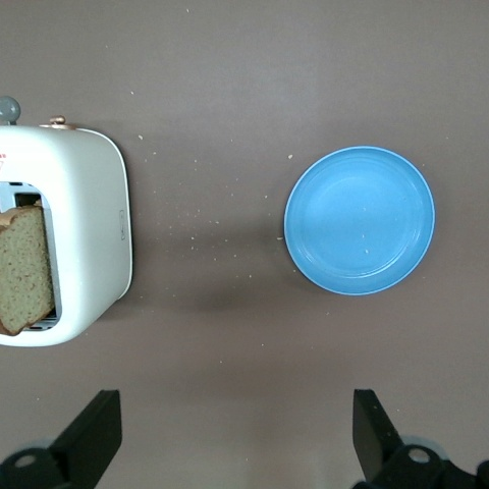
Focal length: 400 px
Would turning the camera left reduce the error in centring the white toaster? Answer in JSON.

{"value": "yes"}

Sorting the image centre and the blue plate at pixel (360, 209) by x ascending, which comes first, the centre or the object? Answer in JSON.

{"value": "the centre"}

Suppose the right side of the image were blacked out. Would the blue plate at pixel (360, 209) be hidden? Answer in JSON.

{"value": "yes"}

